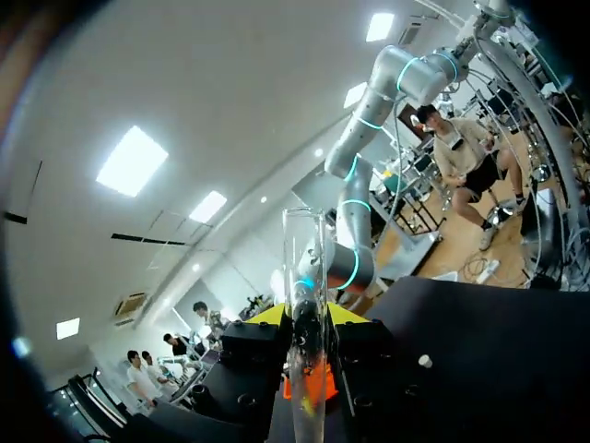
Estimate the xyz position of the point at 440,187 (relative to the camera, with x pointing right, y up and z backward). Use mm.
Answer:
(2256, 720, -2645)

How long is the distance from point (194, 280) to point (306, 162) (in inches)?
173.94

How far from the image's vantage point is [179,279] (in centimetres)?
376.3

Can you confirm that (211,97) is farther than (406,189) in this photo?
No

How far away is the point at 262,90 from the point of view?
1.80 m

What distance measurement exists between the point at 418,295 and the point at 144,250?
317.6 centimetres

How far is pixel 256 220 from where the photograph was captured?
17.520 ft

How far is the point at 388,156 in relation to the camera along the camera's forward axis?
17.275 ft

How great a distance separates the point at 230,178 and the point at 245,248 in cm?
270.1

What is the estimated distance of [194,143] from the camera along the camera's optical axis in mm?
1721

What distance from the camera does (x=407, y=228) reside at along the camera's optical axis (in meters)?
3.14

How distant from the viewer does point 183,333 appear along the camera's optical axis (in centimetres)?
461.7

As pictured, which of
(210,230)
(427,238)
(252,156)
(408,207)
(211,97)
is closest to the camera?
(211,97)

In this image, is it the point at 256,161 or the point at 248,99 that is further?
the point at 256,161

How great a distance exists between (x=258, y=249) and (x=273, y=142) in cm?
306.7

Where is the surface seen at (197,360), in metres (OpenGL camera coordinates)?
(-1.611, -1.949, -2.150)

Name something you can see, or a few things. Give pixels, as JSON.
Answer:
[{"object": "clear glass test tube", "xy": [304, 276]}]

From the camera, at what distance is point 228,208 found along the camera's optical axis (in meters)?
3.65
